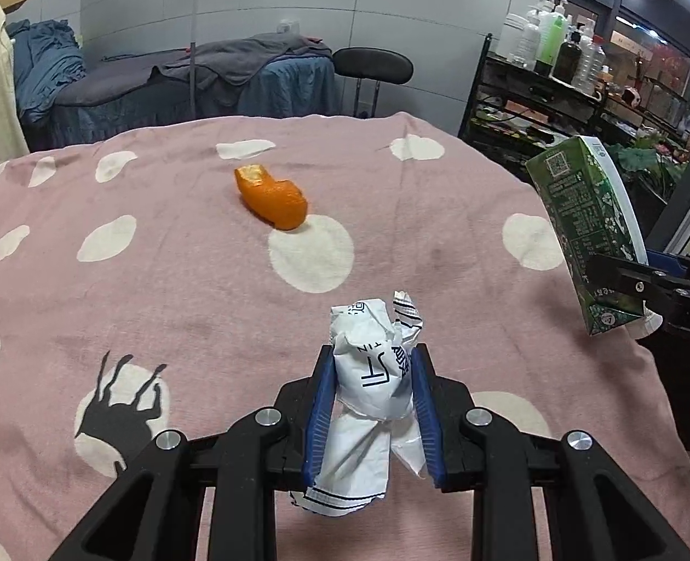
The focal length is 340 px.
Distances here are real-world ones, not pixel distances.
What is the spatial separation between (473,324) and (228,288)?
0.176m

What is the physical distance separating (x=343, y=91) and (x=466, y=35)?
55.7 cm

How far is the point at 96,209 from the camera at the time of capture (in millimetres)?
295

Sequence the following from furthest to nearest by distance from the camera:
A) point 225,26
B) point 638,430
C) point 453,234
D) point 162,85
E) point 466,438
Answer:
point 225,26 → point 162,85 → point 453,234 → point 638,430 → point 466,438

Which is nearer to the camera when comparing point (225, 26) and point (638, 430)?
point (638, 430)

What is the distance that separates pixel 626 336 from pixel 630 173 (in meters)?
2.121

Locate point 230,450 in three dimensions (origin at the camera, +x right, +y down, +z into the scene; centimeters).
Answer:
(-2.7, 3.9, 6.7)

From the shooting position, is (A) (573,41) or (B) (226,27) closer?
(A) (573,41)

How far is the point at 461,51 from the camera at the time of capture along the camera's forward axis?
3.356ft

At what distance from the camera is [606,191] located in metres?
0.141

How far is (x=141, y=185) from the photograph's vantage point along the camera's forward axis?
1.045 feet

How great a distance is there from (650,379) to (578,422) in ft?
0.288

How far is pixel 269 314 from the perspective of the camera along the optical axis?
0.220 metres

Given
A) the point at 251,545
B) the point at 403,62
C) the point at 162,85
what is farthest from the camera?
the point at 403,62

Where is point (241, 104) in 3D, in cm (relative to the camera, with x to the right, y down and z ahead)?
(-29.4, -47.4, 80.3)

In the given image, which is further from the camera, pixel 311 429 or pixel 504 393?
pixel 504 393

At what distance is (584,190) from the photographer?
149 millimetres

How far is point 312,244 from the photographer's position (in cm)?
26.6

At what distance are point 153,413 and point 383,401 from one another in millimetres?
117

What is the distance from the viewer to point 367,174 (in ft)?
1.038

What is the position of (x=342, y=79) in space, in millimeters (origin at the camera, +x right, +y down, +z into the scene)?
(-26, -821, 1203)

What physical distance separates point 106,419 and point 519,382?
23.9 cm

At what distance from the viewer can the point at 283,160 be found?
33.1cm
